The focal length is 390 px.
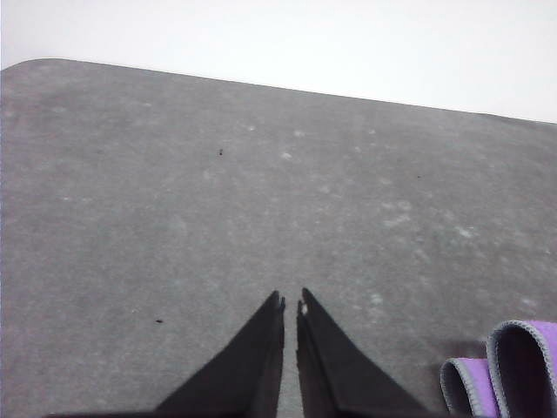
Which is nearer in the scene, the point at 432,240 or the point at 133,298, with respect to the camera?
the point at 133,298

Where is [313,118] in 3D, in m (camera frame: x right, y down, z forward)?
(0.037, -0.137, 0.604)

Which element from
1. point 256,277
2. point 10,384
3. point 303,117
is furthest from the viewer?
point 303,117

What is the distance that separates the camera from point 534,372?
226mm

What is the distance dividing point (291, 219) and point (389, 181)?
15.6 cm

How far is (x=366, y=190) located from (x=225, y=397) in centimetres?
38.3

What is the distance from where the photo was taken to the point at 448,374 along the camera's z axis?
0.773 feet

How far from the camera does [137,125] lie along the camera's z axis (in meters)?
0.491

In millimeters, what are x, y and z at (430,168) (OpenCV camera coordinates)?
(181, -51, 510)

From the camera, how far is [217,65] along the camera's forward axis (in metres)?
0.690

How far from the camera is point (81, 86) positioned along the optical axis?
0.577m

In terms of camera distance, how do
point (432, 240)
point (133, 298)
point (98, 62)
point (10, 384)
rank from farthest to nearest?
point (98, 62) → point (432, 240) → point (133, 298) → point (10, 384)

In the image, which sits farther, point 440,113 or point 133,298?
point 440,113

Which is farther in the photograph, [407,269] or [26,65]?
[26,65]

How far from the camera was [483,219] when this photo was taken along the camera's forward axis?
0.419 m

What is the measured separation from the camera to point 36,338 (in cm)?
22.9

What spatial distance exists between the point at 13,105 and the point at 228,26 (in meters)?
0.340

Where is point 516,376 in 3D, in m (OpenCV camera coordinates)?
(0.128, 0.095, 0.224)

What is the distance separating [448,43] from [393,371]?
61.4 centimetres

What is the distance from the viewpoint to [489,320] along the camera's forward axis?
0.295 meters

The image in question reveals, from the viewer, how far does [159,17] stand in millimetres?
647

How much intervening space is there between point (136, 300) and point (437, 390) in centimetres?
19.7

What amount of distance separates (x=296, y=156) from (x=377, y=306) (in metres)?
0.244
